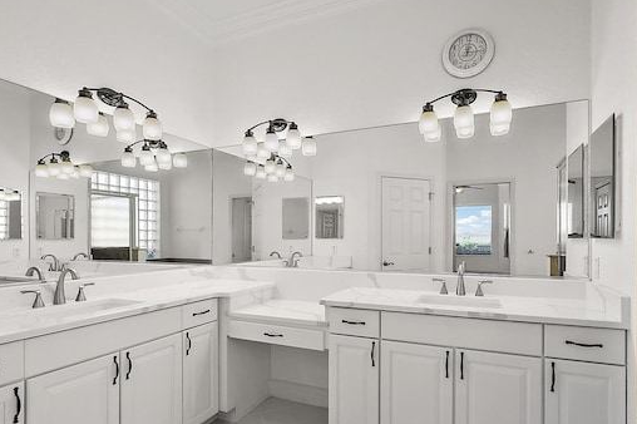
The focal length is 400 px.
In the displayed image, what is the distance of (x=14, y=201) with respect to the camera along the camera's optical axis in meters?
2.14

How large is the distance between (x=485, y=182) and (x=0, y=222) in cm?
264

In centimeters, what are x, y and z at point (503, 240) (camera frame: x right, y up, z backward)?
(113, -17, -241)

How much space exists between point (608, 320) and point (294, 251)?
2016 millimetres

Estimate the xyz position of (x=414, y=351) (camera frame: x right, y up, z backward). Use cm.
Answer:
(50, -72, -203)

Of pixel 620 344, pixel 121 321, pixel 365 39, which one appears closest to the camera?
pixel 620 344

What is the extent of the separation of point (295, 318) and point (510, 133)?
5.62ft

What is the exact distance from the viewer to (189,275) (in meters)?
3.21

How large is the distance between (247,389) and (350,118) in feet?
6.71

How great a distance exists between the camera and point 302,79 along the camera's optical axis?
307cm

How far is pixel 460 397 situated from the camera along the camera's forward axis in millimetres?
1926

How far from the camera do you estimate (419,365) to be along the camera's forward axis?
202 cm

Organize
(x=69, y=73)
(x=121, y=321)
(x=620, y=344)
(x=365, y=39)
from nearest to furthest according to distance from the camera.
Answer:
1. (x=620, y=344)
2. (x=121, y=321)
3. (x=69, y=73)
4. (x=365, y=39)

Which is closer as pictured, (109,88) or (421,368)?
(421,368)

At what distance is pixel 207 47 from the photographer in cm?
339

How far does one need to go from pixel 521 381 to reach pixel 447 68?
1868 mm

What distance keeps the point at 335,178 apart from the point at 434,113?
33.1 inches

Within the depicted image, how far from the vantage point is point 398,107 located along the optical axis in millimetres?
2731

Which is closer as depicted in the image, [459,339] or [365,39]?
[459,339]

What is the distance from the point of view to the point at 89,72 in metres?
2.51

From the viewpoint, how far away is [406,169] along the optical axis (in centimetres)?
270

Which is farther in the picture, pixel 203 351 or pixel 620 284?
pixel 203 351

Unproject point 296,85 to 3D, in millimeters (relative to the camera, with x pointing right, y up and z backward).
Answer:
(-159, 943, -3104)
